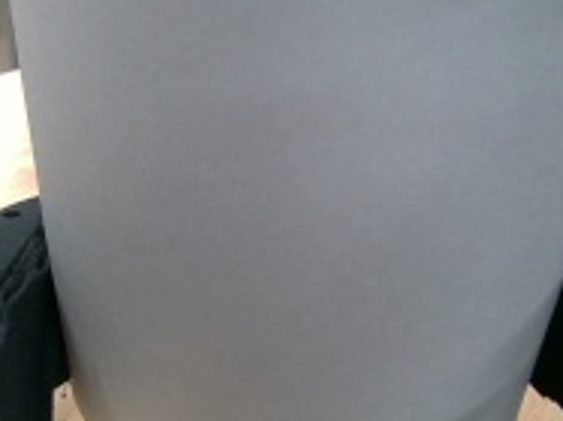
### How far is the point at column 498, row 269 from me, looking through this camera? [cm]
6.8

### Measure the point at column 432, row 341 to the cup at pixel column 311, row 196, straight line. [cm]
2.2

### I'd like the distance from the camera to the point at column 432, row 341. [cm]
6.9

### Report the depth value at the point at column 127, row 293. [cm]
6.9

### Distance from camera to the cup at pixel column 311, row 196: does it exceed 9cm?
No.

